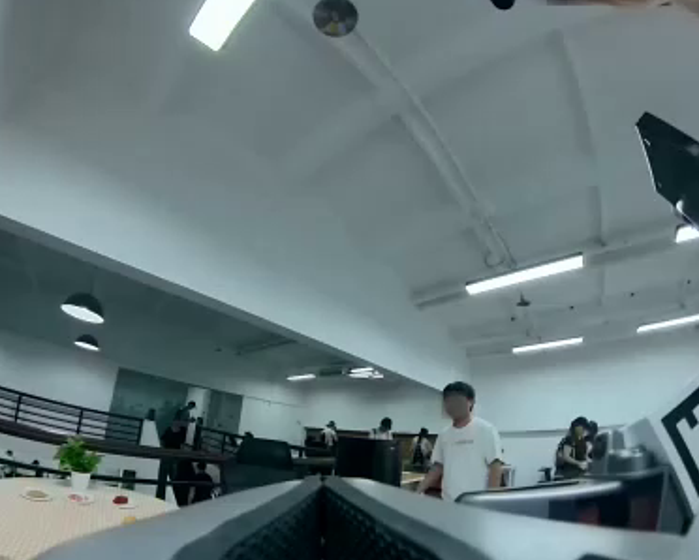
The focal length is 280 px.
Pixel (303, 327) or pixel (442, 303), farther from camera? pixel (442, 303)
Pixel (294, 252) or pixel (215, 299), farther from camera? pixel (294, 252)
Pixel (252, 448) or pixel (562, 224), farther from camera? pixel (562, 224)
